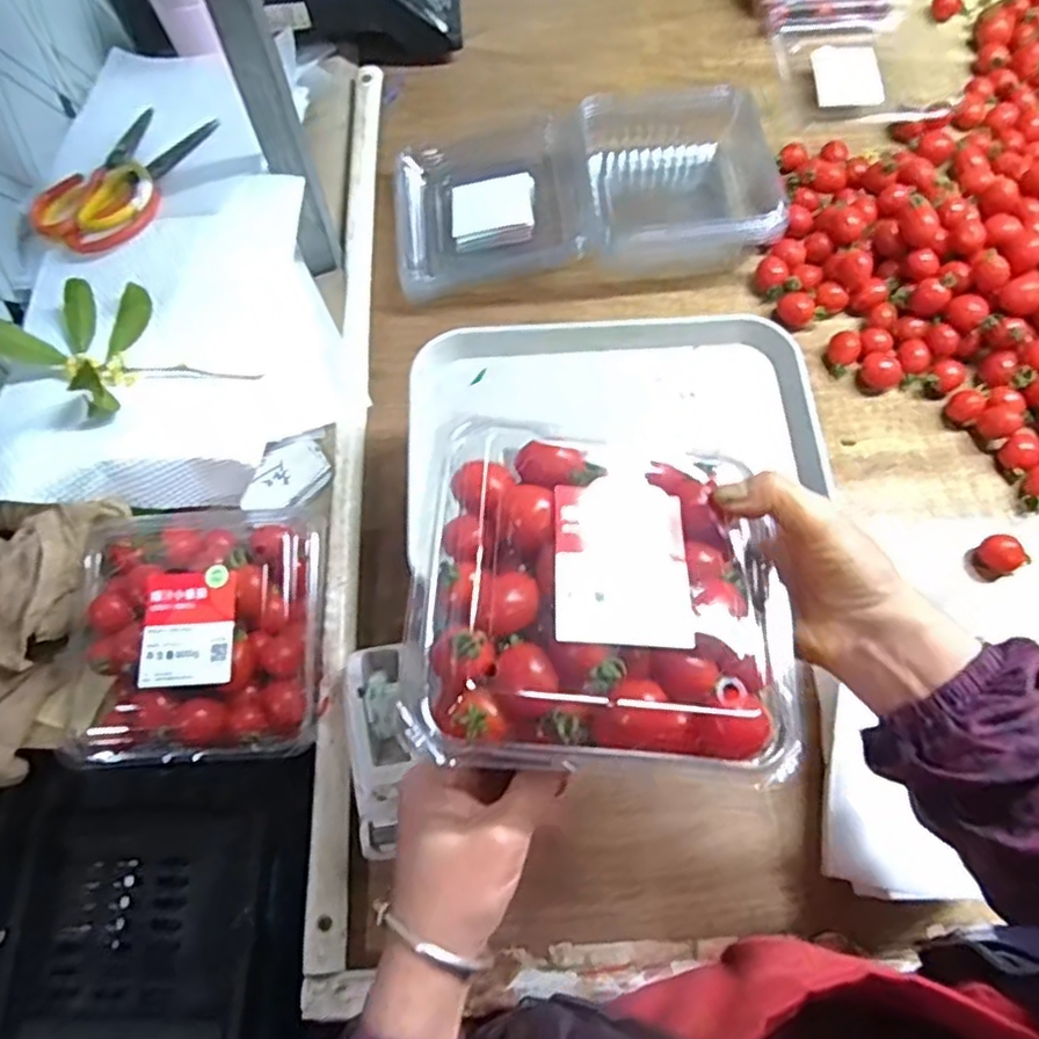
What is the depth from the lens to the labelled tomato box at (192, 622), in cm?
54.4
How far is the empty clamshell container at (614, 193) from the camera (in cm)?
72.4
